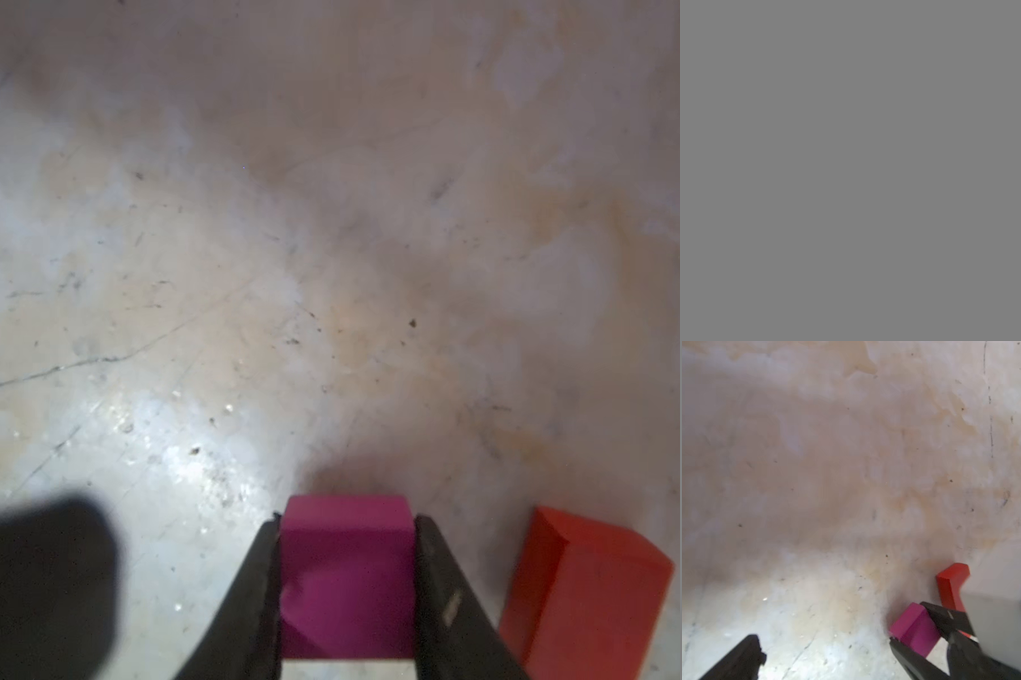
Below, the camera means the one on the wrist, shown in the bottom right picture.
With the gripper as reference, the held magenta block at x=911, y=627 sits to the right.
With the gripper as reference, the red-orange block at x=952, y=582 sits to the right.
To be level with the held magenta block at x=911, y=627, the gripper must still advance 1.9 inches.
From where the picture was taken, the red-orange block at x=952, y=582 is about 7.4 inches away.
